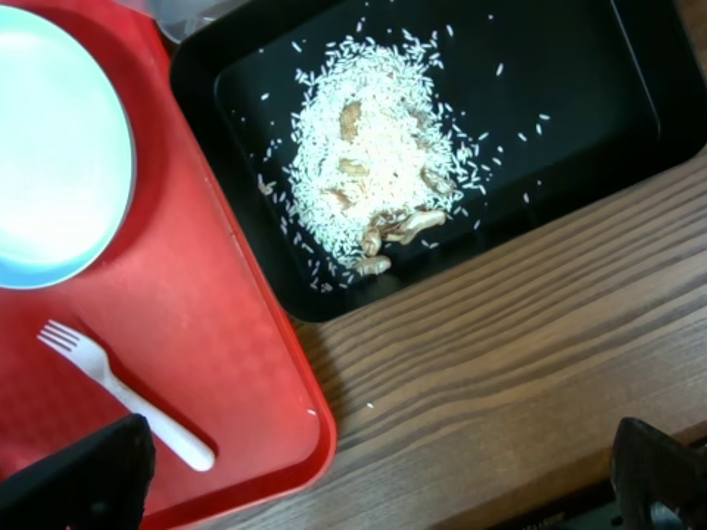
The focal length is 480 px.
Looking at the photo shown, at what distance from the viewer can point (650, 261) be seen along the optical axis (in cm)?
29.7

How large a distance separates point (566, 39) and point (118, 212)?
12.17 inches

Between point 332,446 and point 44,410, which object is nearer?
point 332,446

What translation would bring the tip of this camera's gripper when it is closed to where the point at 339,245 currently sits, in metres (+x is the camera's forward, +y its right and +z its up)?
(0.230, -0.014, 0.048)

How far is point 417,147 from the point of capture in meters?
0.303

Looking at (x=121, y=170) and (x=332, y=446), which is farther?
(x=121, y=170)

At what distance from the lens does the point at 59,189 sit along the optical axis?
1.136ft

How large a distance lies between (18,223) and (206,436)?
0.679 ft

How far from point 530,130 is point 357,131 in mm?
110

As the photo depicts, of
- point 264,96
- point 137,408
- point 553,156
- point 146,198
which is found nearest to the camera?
point 553,156

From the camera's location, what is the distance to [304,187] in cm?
32.2

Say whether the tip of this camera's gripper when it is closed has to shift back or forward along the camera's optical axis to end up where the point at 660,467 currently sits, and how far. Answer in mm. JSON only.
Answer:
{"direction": "back", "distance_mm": 19}

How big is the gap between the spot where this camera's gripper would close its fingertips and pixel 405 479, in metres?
0.286

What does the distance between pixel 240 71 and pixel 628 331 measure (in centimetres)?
30.8

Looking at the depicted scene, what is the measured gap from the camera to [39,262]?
0.358 meters

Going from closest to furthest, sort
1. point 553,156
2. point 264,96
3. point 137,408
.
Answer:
point 553,156
point 264,96
point 137,408

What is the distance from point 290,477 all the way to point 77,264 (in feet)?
0.705

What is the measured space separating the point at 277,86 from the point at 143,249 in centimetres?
15.0

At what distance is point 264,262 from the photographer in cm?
31.0

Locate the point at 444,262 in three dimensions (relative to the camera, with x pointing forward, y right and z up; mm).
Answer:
(297, 57, 1)

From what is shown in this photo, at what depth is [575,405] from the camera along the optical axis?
321 mm

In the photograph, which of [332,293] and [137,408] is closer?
[332,293]

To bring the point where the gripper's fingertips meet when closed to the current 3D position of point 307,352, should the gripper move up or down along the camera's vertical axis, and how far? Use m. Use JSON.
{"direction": "down", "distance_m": 0.028}

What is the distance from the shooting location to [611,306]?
12.04 inches

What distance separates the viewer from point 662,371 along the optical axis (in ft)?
1.010

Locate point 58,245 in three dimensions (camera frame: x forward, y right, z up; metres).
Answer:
(0.354, -0.211, 0.014)

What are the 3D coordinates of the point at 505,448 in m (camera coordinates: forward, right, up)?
(0.334, 0.109, -0.131)
